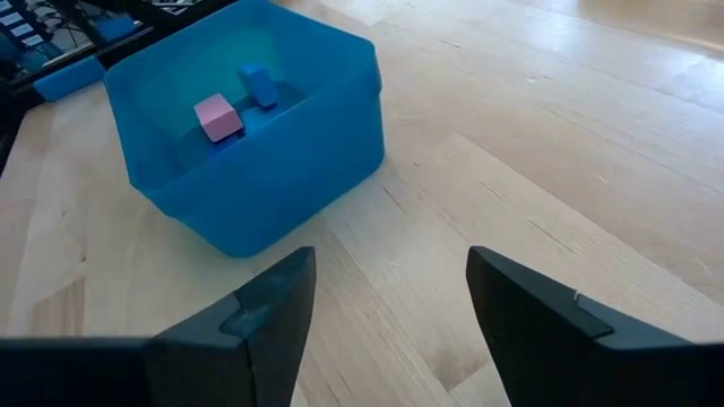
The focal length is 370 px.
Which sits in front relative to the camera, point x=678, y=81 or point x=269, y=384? Point x=269, y=384
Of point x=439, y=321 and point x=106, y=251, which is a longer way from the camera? Point x=106, y=251
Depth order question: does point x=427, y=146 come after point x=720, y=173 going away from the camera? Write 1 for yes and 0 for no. 1
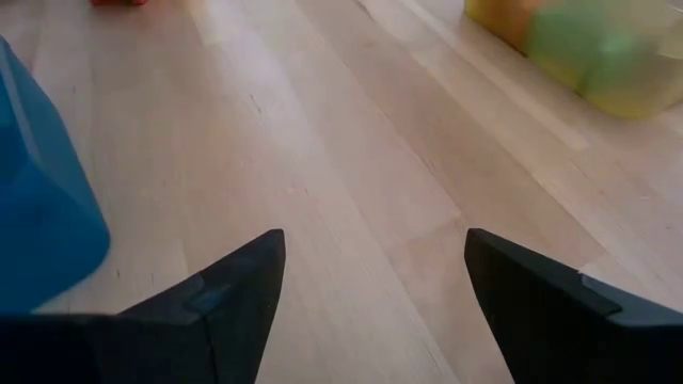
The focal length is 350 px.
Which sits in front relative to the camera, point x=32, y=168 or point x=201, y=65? Point x=32, y=168
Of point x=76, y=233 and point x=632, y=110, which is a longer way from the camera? Point x=632, y=110
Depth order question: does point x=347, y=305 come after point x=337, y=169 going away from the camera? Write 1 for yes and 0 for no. 0
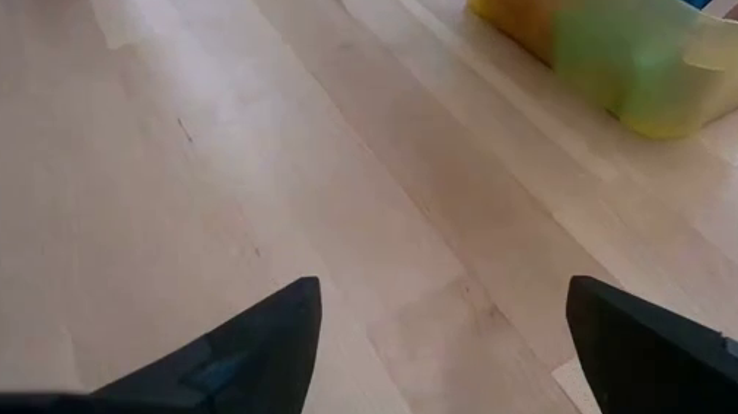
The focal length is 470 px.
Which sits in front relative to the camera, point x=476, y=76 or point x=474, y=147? Point x=474, y=147
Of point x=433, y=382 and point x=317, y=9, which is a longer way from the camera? Point x=317, y=9
